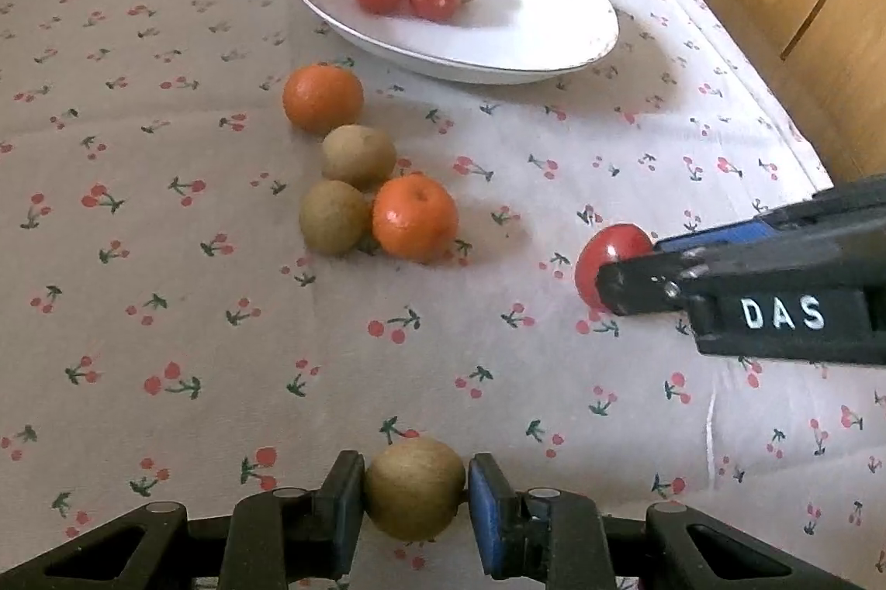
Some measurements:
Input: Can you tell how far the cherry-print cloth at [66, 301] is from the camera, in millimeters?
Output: 187 mm.
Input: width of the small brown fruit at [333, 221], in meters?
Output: 0.026 m.
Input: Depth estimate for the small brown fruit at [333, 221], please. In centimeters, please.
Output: 20.6 cm.
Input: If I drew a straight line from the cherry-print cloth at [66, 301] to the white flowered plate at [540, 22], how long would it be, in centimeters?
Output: 30.3 cm.
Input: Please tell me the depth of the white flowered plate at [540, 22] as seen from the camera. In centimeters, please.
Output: 31.7 cm.
